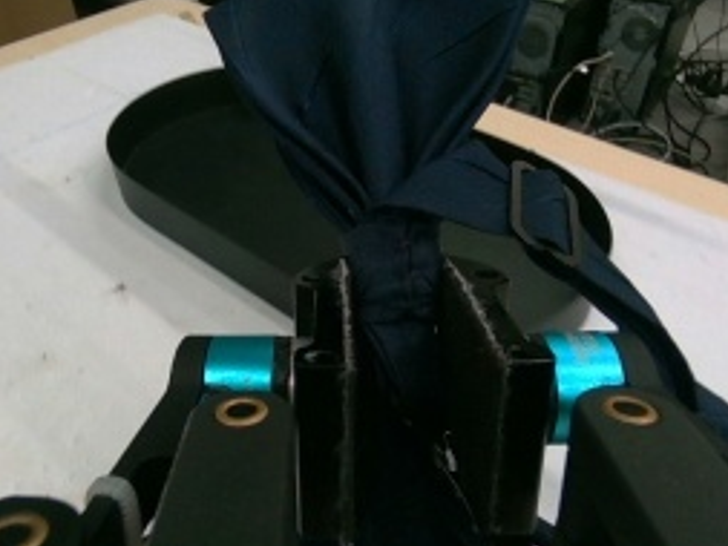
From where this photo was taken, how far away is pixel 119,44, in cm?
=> 53.8 centimetres
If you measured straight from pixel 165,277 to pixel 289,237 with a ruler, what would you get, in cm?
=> 6.8 centimetres
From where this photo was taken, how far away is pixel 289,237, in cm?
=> 33.6 centimetres
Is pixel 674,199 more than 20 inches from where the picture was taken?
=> nope
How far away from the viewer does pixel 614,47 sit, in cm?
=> 157.7 centimetres
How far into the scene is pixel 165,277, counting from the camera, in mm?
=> 313 millimetres
